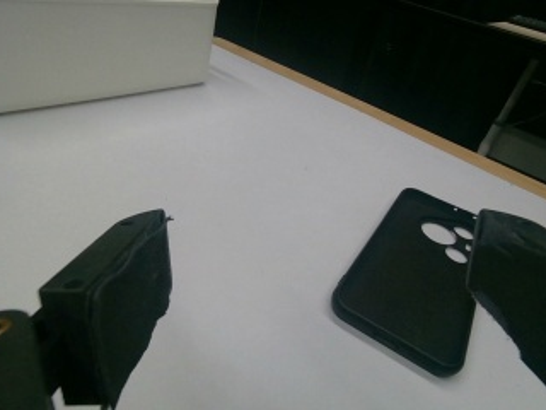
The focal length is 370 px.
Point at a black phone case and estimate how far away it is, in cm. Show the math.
Pixel: (400, 296)
Edge pixels: (367, 243), (473, 307)
Apparent size = √((473 - 367)² + (307 - 243)²) = 124 px
Physical size ≈ 7.9 cm
Depth = focal length × physical size / apparent size = 370 × 7.9 / 124 = 23.6 cm
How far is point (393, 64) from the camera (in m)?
1.59
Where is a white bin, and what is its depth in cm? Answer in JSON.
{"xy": [21, 55], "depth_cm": 29.8}
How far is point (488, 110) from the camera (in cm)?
161.3
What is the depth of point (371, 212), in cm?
30.7
